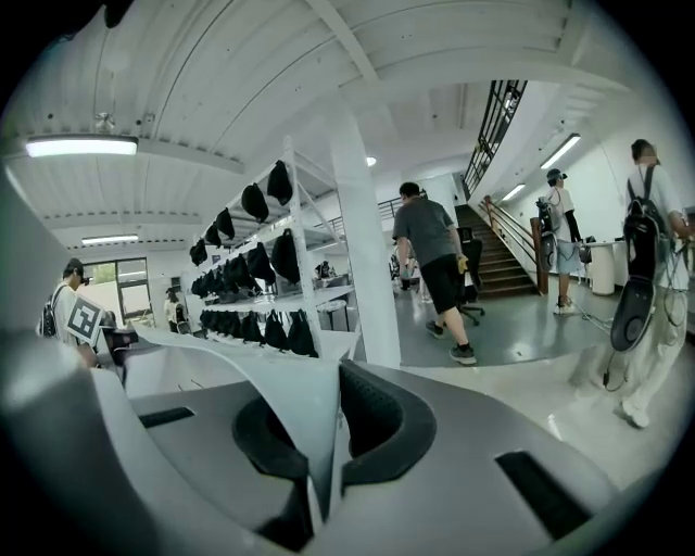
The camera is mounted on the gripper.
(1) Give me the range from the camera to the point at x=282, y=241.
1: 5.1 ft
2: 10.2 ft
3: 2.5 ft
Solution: 3: 2.5 ft
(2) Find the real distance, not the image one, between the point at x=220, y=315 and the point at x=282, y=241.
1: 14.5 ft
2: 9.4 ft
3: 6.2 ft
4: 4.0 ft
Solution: 4: 4.0 ft
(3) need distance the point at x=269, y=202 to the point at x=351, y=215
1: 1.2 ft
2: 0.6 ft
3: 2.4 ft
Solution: 3: 2.4 ft
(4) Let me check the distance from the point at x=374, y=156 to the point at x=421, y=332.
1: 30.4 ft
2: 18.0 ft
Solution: 2: 18.0 ft
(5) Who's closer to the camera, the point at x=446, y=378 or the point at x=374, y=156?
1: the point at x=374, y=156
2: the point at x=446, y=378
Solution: 2: the point at x=446, y=378
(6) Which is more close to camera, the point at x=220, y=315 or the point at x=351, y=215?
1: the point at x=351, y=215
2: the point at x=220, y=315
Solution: 1: the point at x=351, y=215
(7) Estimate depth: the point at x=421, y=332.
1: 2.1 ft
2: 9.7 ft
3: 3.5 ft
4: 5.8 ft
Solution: 4: 5.8 ft
